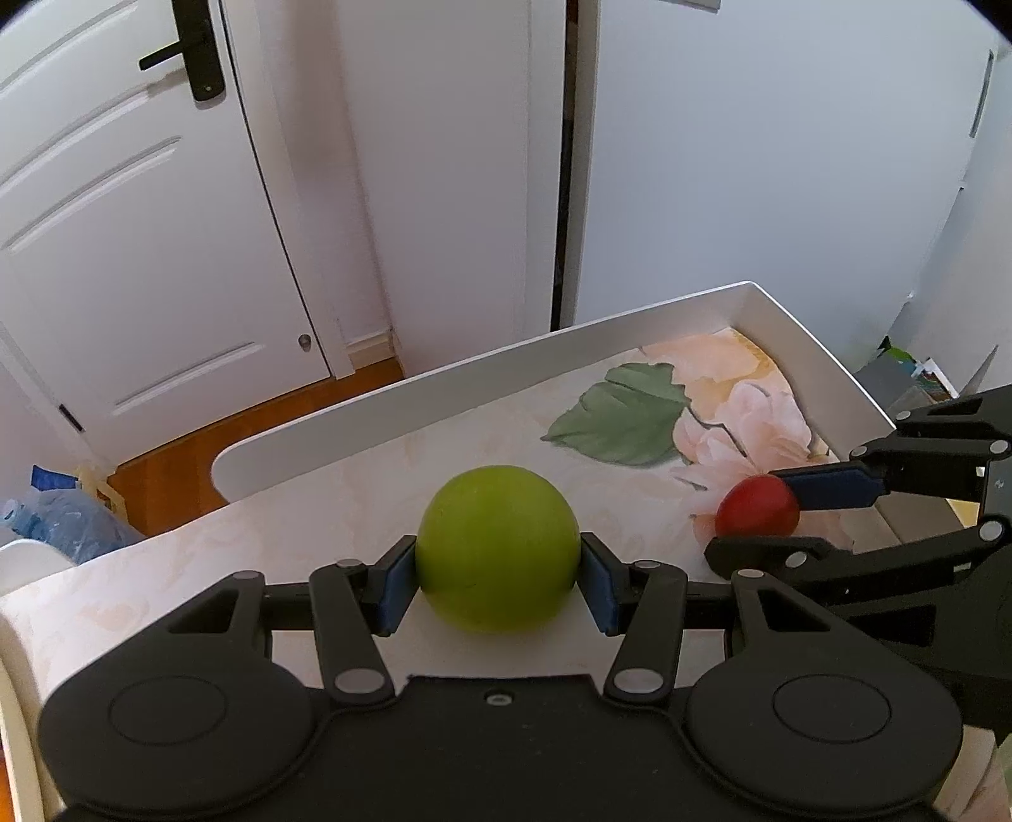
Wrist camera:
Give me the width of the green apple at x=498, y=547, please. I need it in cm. ~4.6 centimeters
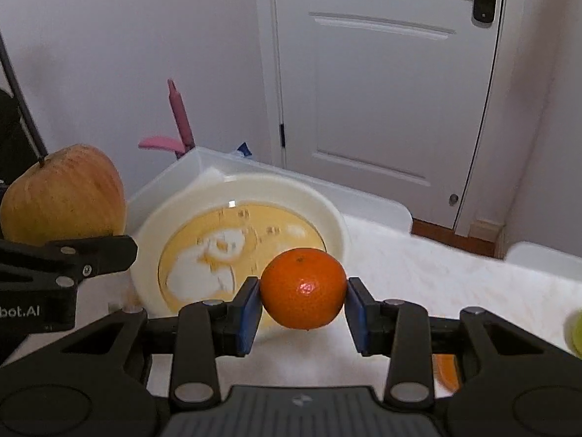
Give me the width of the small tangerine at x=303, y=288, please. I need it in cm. ~3.2 centimeters
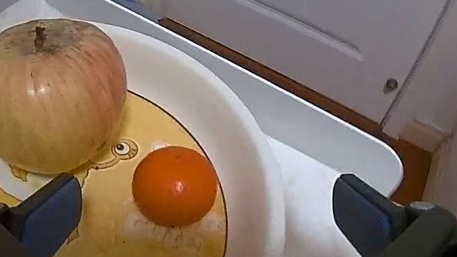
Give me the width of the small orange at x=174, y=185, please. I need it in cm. ~3.7 centimeters
